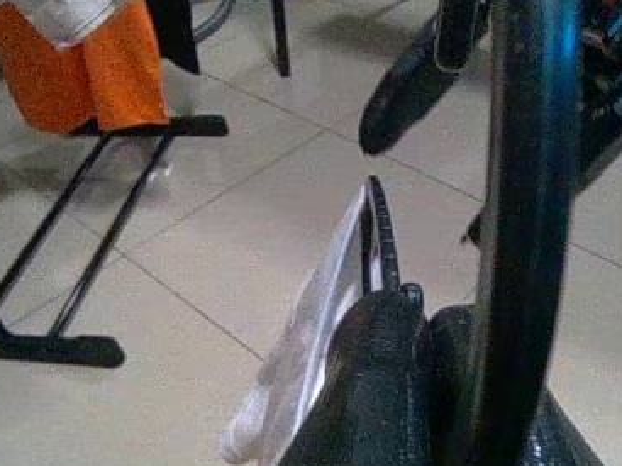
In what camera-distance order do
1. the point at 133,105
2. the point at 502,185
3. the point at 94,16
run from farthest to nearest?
the point at 133,105
the point at 94,16
the point at 502,185

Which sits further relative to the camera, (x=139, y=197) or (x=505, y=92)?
(x=139, y=197)

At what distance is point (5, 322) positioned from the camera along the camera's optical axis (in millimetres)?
1187

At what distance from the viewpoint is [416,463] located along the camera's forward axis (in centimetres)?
6.2

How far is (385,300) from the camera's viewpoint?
8.5 cm

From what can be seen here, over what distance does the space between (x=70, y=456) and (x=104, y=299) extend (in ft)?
0.977

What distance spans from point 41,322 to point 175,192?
372 mm

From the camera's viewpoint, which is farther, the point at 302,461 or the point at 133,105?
the point at 133,105

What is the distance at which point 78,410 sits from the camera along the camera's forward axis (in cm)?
104.9

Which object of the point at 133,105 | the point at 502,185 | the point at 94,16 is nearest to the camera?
the point at 502,185

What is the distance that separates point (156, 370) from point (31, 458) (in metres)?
0.210

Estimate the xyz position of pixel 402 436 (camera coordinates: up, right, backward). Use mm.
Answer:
(-19, 9, -64)

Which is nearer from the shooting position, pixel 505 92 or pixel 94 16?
pixel 505 92

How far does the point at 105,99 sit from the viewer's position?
1.309 m

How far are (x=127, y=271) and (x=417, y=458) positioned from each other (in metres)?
1.238

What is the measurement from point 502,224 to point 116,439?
104.0cm

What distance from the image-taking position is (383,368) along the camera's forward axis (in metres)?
0.072

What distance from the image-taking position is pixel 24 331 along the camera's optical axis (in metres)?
1.170

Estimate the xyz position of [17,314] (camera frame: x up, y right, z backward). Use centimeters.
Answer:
(-14.0, -49.4, -120.2)

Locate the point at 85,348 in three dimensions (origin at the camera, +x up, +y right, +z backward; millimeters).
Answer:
(-181, -349, -1095)

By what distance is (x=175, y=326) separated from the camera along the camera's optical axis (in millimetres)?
1151

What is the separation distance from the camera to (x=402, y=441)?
0.063 metres

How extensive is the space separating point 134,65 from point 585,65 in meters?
1.182
